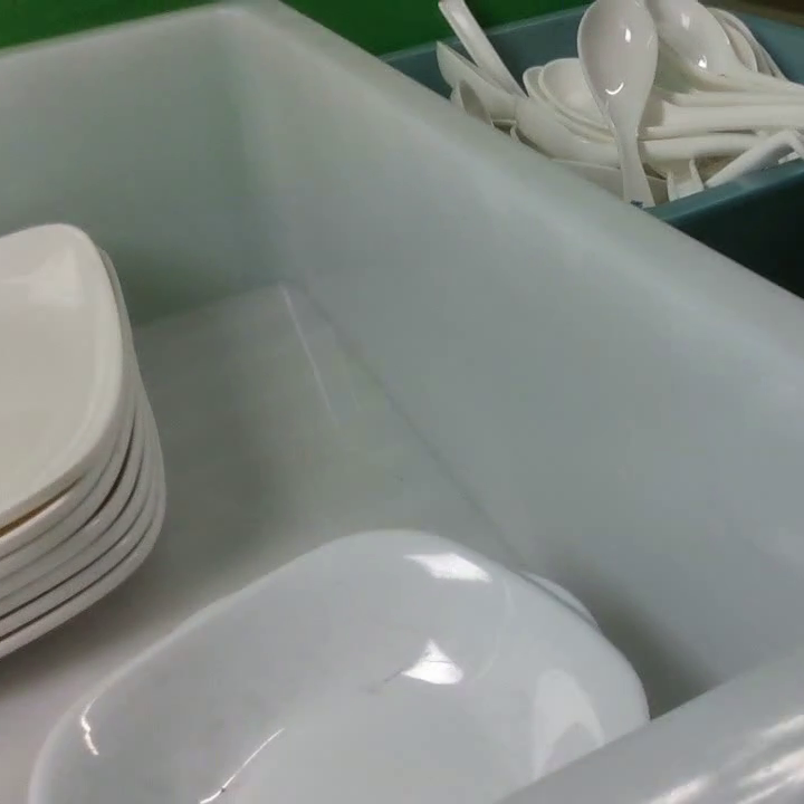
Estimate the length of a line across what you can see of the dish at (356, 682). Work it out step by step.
Physical span ≈ 13.2 cm
Edges: (124, 667), (631, 667)
Span in the image = 631 - 124 = 507 px
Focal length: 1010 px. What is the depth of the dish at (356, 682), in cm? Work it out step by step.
Distance = focal length × physical span / span in the image = 1010 × 13.2 / 507 = 26.3 cm
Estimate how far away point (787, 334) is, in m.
0.21
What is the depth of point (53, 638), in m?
0.37
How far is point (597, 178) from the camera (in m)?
0.51
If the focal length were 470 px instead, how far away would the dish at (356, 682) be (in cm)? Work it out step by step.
Distance = focal length × physical span / span in the image = 470 × 13.2 / 507 = 12.2 cm
